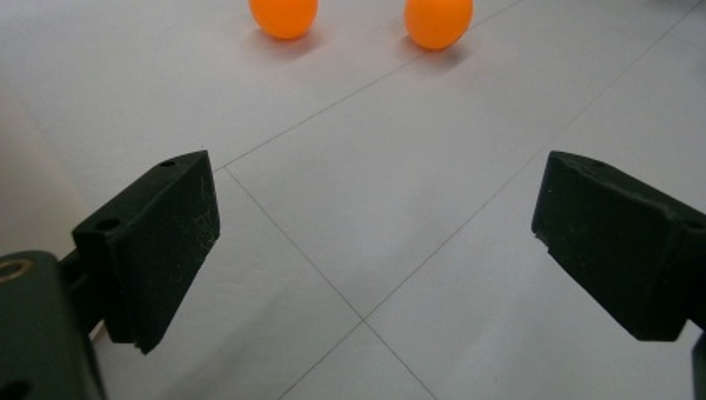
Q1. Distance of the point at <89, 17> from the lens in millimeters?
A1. It's 224 millimeters away.

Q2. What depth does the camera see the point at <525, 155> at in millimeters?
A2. It's about 180 millimeters away.

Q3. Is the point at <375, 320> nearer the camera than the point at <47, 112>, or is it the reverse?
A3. Looks like the point at <375, 320>.

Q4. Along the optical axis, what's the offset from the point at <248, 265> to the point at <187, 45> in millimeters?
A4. 77 millimeters farther.

